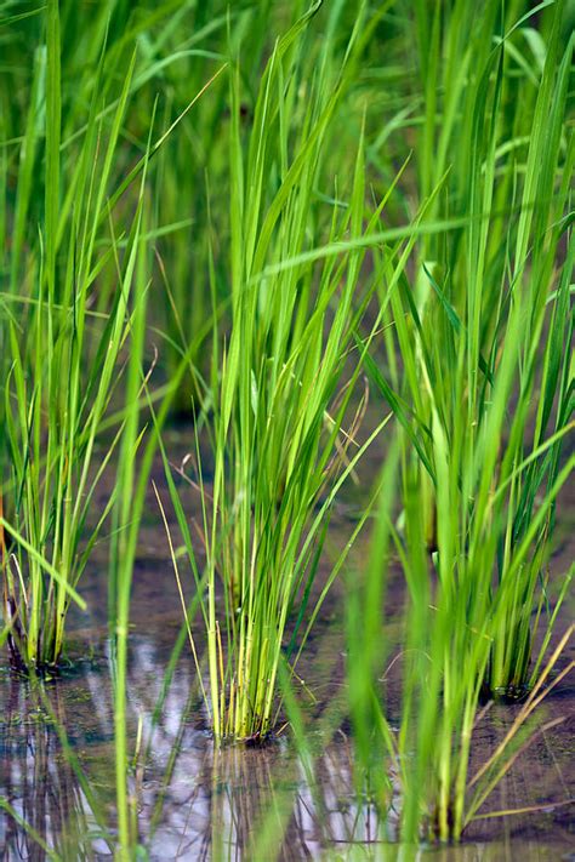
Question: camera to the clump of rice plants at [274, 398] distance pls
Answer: Seen from the camera, the clump of rice plants at [274, 398] lies at a depth of 44.3 inches.

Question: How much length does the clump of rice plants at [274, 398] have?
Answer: Lengthwise, the clump of rice plants at [274, 398] comes in at around 18.9 inches.

